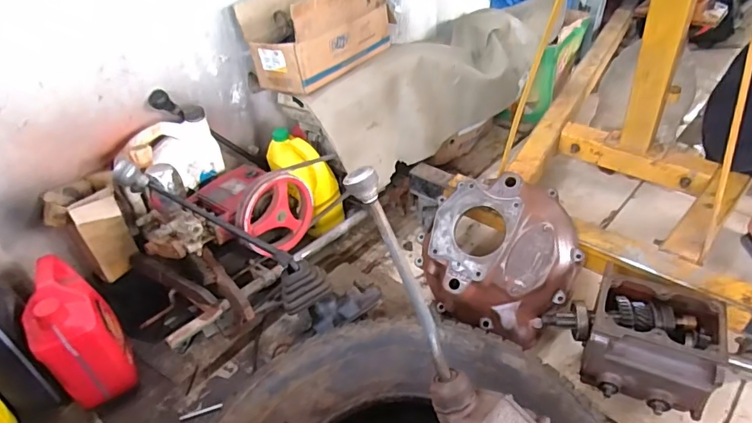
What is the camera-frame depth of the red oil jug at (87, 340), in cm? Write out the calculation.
Opposite edges: (34, 270), (137, 384)
True size across the line of sight ≈ 30.4 cm
Size in the image = sqrt((137 - 34)^2 + (384 - 270)^2) = 154 px
Focal length ≈ 480 px
Depth = focal length * true size / size in the image = 480 * 30.4 / 154 = 94.8 cm
